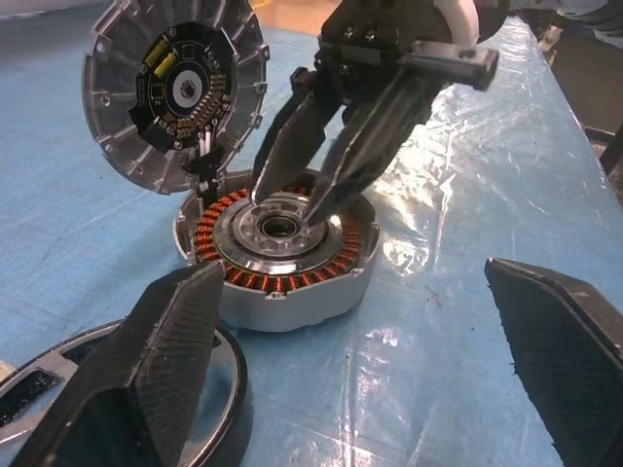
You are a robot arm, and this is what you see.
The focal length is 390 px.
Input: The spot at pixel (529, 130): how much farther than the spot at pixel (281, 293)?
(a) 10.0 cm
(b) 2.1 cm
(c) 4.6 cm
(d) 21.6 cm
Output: (d)
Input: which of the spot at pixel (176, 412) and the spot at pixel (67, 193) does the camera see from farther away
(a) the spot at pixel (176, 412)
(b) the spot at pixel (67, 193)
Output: (b)
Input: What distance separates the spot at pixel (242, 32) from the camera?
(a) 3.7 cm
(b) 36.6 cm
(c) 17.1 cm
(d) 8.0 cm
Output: (c)
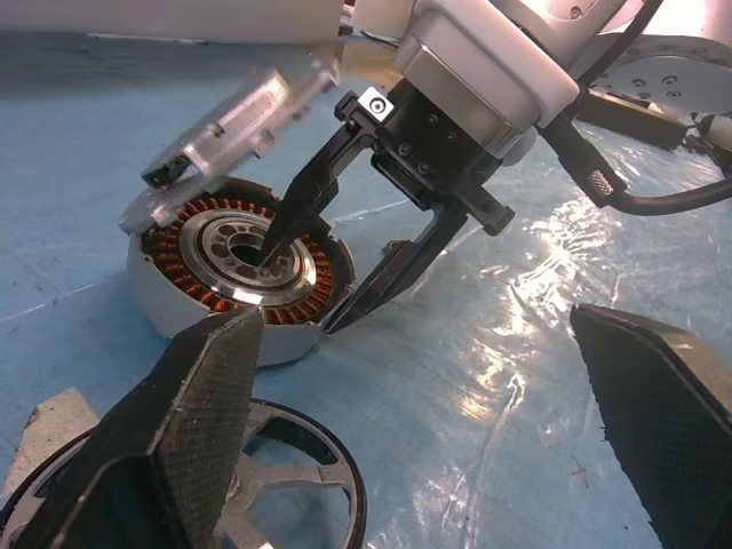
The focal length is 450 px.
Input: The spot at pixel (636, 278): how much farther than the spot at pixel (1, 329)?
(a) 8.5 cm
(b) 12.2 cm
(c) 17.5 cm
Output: (c)
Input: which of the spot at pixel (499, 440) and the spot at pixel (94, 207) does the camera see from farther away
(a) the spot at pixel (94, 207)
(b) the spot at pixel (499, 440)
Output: (a)
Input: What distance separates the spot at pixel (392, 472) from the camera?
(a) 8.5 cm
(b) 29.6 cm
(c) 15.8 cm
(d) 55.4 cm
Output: (c)
